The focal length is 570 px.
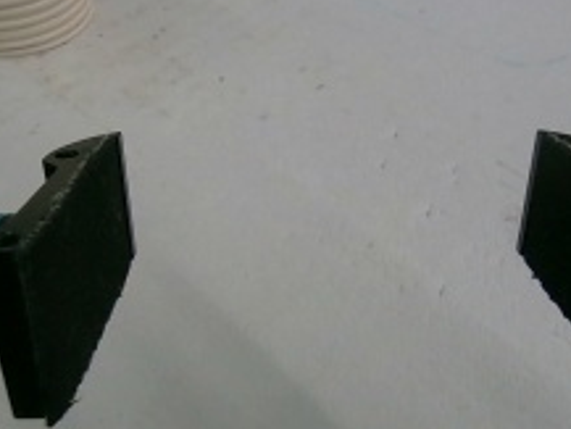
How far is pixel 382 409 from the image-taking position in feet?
0.546

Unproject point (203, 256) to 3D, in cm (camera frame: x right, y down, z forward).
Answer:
(-2.8, 1.4, 19.7)

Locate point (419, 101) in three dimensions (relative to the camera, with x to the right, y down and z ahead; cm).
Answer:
(5.9, -5.0, 25.3)

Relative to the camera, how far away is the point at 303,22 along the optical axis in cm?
28.8

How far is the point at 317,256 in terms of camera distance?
7.82 inches

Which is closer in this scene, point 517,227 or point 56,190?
point 56,190

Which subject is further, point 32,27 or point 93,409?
point 32,27

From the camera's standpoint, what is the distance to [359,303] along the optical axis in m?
0.188

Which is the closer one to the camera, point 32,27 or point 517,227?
point 517,227

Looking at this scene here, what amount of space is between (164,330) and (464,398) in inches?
3.64

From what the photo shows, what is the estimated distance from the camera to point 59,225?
83 millimetres

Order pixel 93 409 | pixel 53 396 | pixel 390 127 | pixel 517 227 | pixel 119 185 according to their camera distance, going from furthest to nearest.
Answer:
pixel 390 127
pixel 517 227
pixel 93 409
pixel 119 185
pixel 53 396

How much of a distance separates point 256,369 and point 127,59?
162 millimetres

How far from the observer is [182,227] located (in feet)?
0.668

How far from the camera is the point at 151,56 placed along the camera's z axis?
265 mm

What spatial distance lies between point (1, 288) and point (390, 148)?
18.3 cm

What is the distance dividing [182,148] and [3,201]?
6.9cm

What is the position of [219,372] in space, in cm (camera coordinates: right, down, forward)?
(-2.0, 4.7, 17.1)

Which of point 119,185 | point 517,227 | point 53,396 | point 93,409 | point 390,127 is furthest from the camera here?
point 390,127

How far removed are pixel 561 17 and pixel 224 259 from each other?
0.232 m

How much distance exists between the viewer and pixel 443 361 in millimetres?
176

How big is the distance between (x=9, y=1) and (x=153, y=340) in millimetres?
166

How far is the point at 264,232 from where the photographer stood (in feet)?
0.669
